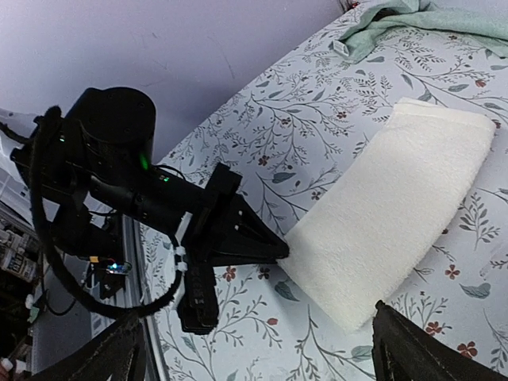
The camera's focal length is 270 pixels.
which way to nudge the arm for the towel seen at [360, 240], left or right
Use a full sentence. To center on the towel seen at [360, 240], the arm must translate right.
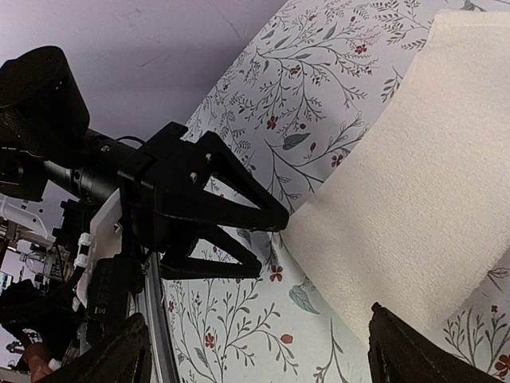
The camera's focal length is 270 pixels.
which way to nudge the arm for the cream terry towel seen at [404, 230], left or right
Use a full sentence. To center on the cream terry towel, the arm must translate right.
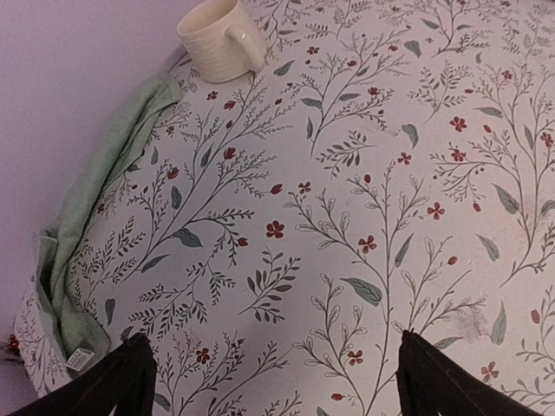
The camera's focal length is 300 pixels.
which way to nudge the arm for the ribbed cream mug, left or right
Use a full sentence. To center on the ribbed cream mug, the arm must translate left.
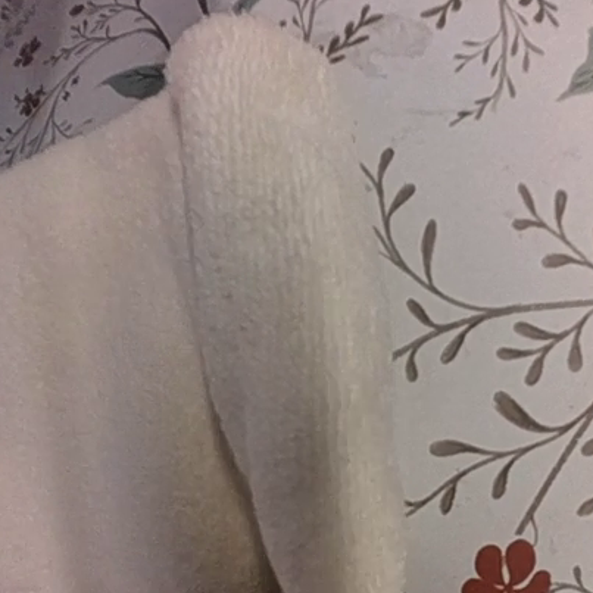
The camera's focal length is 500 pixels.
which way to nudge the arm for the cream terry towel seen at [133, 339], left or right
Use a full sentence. To center on the cream terry towel seen at [133, 339], the arm must translate left.
